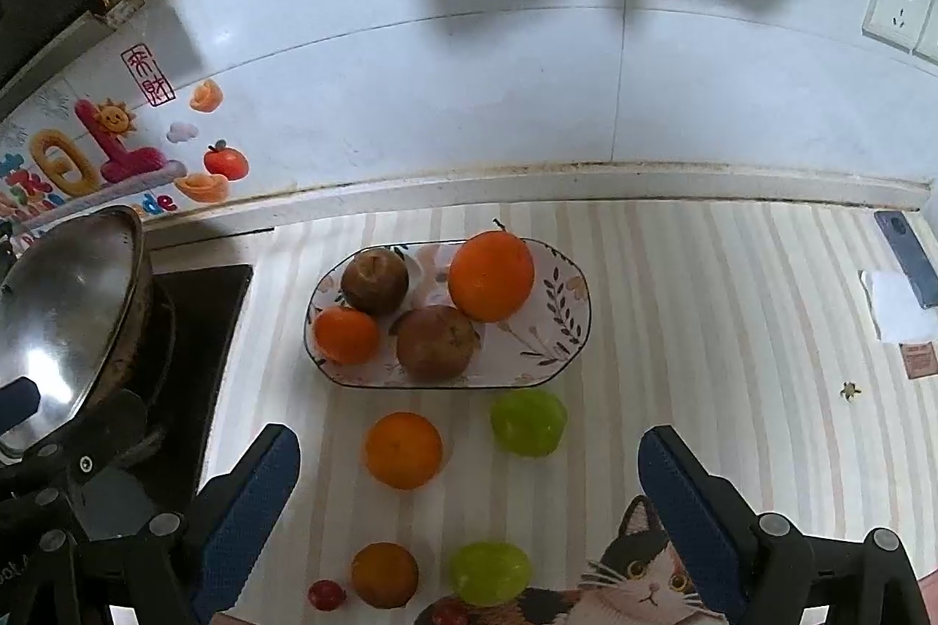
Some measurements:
If some code reports x(the green fruit at pixel column 528, row 420) < x(the red apple at pixel column 220, row 159) for this photo, which way across the image, left or right, does its x-axis run?
left

Turning the image 90 degrees counterclockwise, in which half would the red apple at pixel column 220, row 159 land, top or bottom?
bottom

